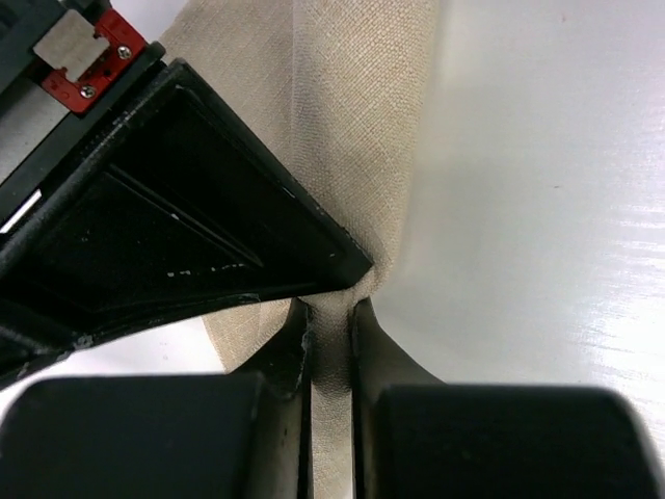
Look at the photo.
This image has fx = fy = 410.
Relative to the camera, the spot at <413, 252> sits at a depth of 0.14 meters.
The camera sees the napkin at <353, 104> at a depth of 0.13 meters.
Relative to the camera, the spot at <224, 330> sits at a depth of 0.18 meters.
